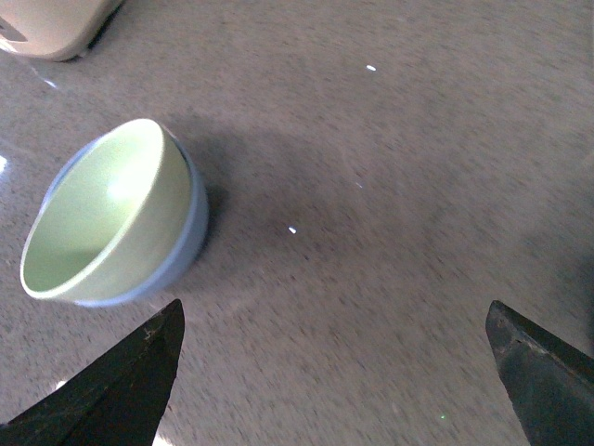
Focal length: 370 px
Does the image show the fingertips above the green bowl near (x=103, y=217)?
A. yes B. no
B
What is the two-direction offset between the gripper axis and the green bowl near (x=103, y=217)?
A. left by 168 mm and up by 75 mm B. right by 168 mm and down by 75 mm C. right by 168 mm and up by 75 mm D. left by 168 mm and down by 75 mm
D
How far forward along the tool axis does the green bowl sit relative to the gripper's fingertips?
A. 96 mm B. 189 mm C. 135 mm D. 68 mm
B
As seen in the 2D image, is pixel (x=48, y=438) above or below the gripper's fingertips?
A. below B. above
A
